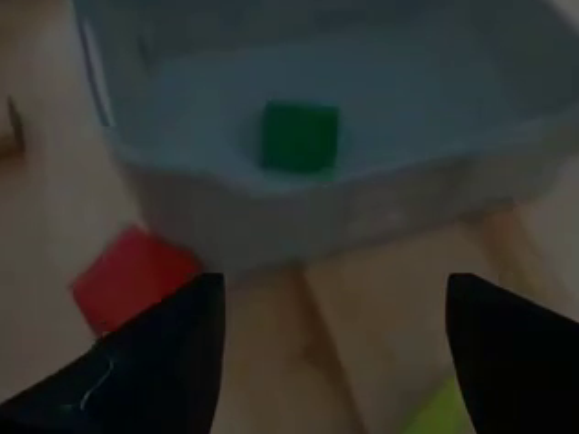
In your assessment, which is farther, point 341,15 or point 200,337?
point 341,15

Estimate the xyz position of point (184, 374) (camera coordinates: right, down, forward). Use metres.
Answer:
(-0.014, 0.021, 0.080)

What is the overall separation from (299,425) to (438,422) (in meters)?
0.046

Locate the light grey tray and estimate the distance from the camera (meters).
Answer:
(480, 193), 0.229 meters

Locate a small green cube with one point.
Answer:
(294, 134)

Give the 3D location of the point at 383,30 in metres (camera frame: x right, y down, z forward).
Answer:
(0.049, -0.097, 0.307)

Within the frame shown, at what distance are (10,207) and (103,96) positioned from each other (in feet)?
0.313

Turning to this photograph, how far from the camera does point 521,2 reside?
0.266m

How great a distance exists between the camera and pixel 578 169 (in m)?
0.264

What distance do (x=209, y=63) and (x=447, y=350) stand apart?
172 millimetres

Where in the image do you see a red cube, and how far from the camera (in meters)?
[129, 275], 0.195 meters

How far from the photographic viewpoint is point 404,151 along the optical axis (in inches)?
10.30

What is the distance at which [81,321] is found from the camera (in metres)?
0.216

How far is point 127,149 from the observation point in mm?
158

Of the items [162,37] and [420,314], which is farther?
[162,37]

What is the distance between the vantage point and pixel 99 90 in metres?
0.177

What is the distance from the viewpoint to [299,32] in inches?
11.68

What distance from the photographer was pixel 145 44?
0.886ft

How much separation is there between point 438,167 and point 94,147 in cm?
15.1
